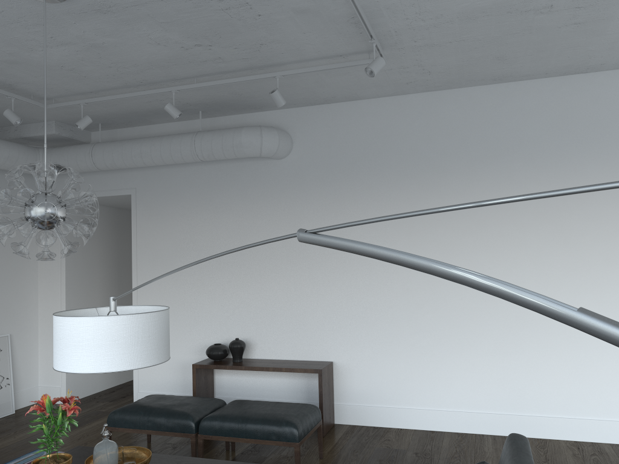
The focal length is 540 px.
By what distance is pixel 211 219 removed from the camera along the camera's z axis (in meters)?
5.85

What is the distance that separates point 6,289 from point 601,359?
617cm

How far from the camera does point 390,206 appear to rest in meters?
5.25

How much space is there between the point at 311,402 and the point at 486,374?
5.69 feet

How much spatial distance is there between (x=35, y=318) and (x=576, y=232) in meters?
6.03

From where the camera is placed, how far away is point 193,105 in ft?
17.8

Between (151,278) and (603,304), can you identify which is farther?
(151,278)

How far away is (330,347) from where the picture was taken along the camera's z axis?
5.38 m

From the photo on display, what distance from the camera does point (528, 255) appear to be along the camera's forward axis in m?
4.85

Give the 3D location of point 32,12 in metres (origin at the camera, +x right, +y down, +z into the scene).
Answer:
(-1.73, -1.36, 3.34)

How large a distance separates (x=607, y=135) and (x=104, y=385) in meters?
6.44

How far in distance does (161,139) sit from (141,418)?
279 centimetres

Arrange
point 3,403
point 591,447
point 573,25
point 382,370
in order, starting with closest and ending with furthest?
1. point 573,25
2. point 591,447
3. point 382,370
4. point 3,403

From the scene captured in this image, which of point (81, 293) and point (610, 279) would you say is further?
point (81, 293)

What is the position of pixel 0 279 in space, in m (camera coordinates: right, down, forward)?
(-3.48, 0.53, 6.04)

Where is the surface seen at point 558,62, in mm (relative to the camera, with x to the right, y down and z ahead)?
(2074, -1413, 4469)

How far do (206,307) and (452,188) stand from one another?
9.41 ft

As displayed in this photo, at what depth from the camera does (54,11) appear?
10.9 ft

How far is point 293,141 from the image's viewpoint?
5.59m

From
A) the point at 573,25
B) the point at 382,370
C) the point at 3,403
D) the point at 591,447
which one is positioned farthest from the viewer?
the point at 3,403

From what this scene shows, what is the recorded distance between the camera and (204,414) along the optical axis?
170 inches

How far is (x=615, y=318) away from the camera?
15.1 feet

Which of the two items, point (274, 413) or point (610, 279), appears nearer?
point (274, 413)
